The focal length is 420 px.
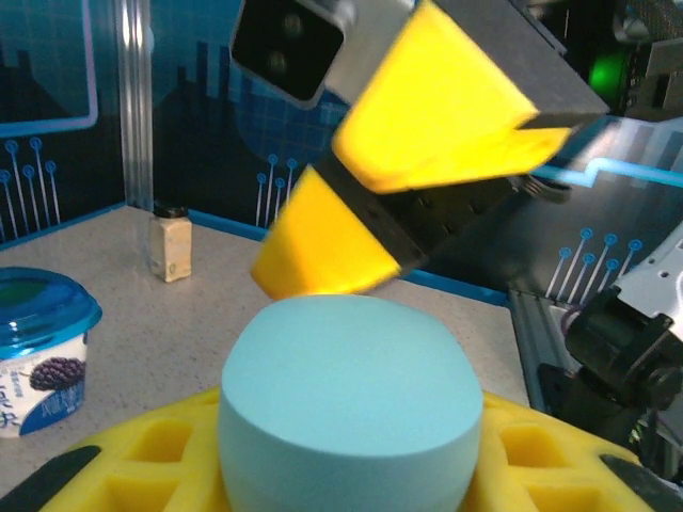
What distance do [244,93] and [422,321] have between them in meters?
0.728

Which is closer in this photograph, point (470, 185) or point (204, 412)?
point (204, 412)

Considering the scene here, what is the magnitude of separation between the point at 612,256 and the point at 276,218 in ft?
1.880

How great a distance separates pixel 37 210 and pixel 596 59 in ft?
2.436

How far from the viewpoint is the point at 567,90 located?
0.318 feet

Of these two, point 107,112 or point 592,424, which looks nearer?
point 592,424

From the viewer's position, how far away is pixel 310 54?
6.56 inches

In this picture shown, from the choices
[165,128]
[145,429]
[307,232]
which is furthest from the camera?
[165,128]

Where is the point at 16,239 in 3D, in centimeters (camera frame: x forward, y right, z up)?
(61.8, -48.9, 2.4)

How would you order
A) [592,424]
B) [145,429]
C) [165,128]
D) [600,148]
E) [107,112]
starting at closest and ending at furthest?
[145,429]
[592,424]
[600,148]
[107,112]
[165,128]

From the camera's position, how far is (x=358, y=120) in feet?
0.289

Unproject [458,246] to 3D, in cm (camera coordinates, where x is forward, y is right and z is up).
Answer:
(71.7, 20.2, 1.5)

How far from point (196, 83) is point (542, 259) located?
2.189 ft

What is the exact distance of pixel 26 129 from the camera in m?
0.593

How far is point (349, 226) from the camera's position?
170 mm

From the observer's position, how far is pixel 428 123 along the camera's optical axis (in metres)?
0.085

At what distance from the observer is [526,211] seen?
666 mm

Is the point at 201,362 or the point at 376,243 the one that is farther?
the point at 201,362

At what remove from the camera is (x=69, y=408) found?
1.124 feet

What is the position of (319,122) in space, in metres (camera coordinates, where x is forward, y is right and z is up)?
(0.700, -0.037, 0.225)

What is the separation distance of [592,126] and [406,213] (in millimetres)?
558

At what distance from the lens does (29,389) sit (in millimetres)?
304

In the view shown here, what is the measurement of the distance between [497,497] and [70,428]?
392 mm
